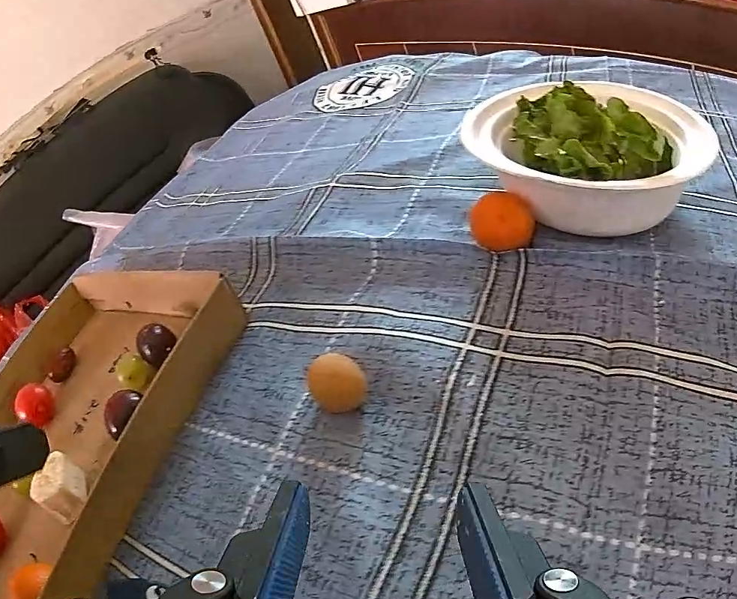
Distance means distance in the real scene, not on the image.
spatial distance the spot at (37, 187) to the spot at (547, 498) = 128.7 cm
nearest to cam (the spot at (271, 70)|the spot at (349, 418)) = the spot at (349, 418)
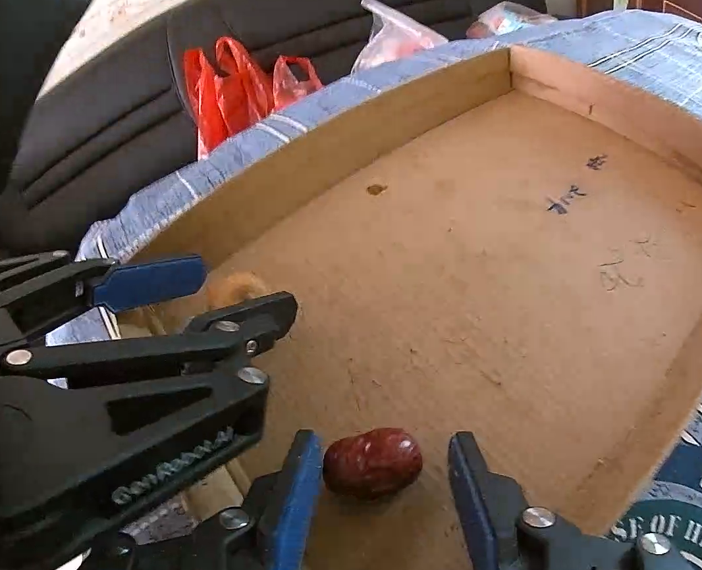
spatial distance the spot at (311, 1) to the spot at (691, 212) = 103.0 cm
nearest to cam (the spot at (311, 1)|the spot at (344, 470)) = the spot at (344, 470)
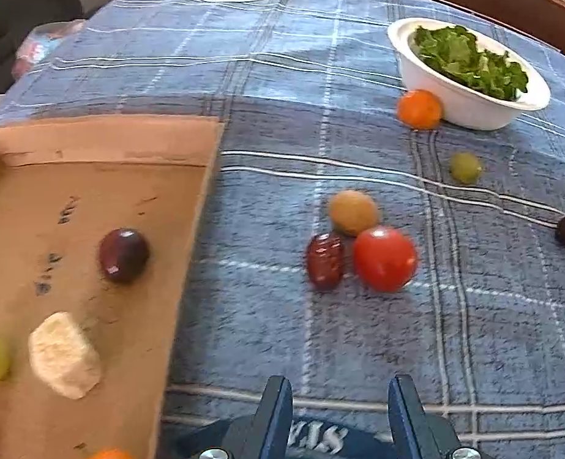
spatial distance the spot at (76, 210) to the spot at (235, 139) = 11.9 cm
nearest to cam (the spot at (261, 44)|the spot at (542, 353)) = the spot at (542, 353)
